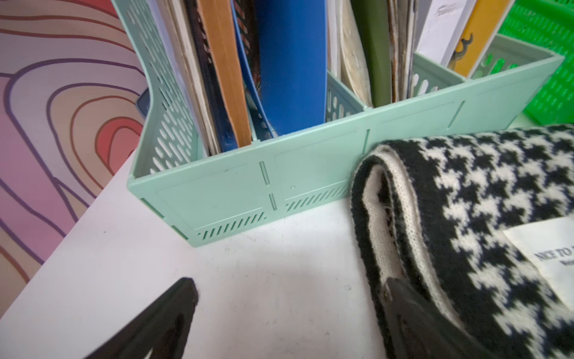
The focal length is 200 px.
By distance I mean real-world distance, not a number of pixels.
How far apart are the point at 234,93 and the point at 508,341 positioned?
0.575 feet

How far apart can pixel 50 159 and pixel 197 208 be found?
0.23 metres

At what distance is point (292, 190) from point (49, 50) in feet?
1.08

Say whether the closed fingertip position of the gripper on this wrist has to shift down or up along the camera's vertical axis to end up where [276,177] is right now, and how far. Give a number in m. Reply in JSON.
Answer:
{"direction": "up", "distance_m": 0.050}

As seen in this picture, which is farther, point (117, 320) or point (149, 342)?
point (117, 320)

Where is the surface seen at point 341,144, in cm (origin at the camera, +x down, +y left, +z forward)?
(-2.3, -4.0, 14.9)

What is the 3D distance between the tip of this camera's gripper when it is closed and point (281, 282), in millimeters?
72

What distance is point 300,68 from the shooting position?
0.515ft

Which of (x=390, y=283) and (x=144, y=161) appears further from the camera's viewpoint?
(x=144, y=161)

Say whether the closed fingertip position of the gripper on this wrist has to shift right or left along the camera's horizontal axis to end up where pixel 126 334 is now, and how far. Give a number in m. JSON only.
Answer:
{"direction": "left", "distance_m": 0.050}

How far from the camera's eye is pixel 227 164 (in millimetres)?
131

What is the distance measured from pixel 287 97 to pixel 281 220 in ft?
0.37

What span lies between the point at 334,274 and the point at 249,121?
0.417 feet

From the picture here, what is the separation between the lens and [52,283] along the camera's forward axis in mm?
184

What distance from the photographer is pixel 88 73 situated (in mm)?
276

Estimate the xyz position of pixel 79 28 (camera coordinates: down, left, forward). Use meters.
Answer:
(-0.184, 0.276, 0.265)

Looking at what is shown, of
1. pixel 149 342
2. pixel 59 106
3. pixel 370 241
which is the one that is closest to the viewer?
pixel 149 342

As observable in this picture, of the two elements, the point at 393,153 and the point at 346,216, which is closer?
the point at 393,153

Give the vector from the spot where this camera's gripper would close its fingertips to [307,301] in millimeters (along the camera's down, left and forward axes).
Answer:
(37, -15, 55)

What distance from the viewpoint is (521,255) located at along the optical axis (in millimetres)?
113

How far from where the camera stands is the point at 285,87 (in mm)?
194

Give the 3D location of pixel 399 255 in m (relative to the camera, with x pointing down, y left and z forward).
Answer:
(0.049, -0.074, 0.133)

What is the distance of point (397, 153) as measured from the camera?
0.14 m

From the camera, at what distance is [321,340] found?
13.5cm

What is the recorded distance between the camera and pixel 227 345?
0.459 feet

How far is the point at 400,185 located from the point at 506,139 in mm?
108

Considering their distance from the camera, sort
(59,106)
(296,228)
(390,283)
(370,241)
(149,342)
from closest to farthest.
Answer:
1. (149,342)
2. (390,283)
3. (370,241)
4. (296,228)
5. (59,106)
